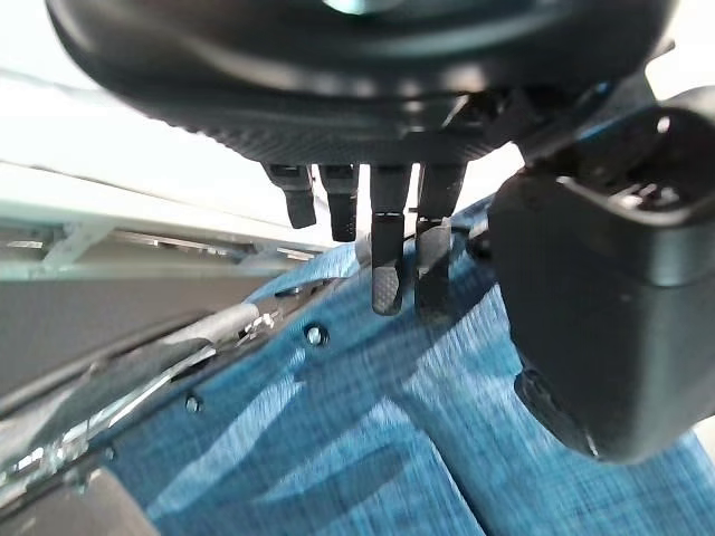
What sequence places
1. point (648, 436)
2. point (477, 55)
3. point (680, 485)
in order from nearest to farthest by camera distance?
point (477, 55), point (648, 436), point (680, 485)

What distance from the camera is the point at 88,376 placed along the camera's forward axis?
0.177 meters

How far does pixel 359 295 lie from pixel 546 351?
0.074 metres

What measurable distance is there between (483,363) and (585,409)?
0.176ft

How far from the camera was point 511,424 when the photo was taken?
13.7 centimetres

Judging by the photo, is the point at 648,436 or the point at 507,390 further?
the point at 507,390

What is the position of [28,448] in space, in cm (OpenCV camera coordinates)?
(-16.7, 8.1, 16.1)

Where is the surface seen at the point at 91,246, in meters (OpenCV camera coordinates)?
(-0.212, -0.026, 0.255)

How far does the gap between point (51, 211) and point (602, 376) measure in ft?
0.969

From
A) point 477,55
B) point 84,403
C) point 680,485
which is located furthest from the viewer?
point 84,403

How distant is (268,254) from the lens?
403 mm

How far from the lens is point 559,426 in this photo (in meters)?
0.091

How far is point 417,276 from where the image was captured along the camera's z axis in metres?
0.124

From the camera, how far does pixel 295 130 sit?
63 millimetres

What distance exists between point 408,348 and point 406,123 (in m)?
0.097

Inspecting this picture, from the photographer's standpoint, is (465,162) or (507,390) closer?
(465,162)

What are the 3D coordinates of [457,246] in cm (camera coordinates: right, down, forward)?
(3.2, -1.3, 12.9)

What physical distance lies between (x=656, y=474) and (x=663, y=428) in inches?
2.86

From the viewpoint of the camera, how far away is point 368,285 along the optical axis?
134mm

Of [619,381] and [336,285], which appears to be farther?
[336,285]

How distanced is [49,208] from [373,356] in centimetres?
22.7

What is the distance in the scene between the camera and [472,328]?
0.132m

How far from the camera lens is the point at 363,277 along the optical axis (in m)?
0.133
